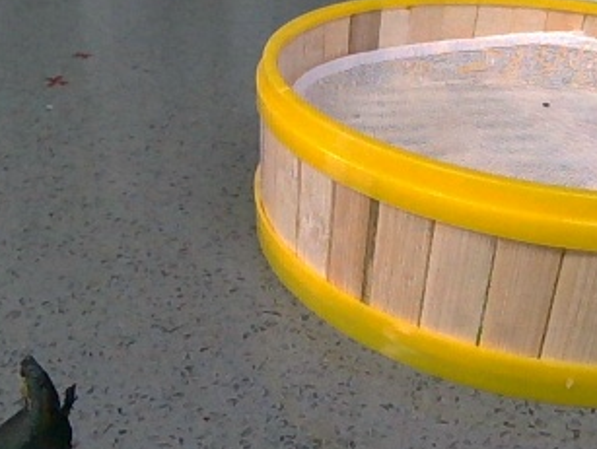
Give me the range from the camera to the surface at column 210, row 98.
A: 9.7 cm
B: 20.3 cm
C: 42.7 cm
C

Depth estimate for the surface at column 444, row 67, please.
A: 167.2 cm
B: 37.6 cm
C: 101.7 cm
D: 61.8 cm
B

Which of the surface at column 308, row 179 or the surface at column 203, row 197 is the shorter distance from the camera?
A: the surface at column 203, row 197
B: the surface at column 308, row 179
B

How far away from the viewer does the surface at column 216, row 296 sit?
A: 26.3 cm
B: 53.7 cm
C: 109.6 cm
A

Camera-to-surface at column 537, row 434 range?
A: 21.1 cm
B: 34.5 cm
A

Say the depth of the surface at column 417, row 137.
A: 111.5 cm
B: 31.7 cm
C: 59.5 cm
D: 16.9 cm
B

